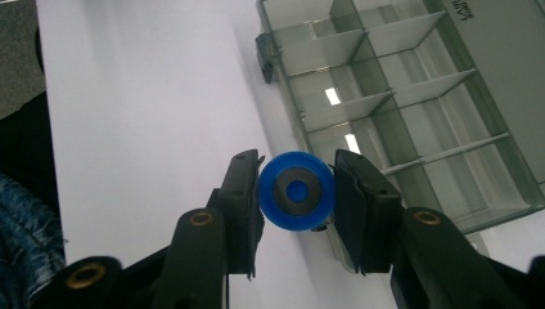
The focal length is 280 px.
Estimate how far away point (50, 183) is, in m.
0.269
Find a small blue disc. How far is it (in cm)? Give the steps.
Location: (293, 160)
Opposite edges: (296, 152), (296, 229)
Size in pixels = 229 - 152 = 77 px
Actual size ~ 2.5 cm
Depth = focal length * actual size / size in pixels = 280 * 2.5 / 77 = 9.1 cm
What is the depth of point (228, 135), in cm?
21.4
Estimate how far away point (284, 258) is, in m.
0.195
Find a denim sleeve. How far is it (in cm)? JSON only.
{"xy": [31, 232], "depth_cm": 23.2}
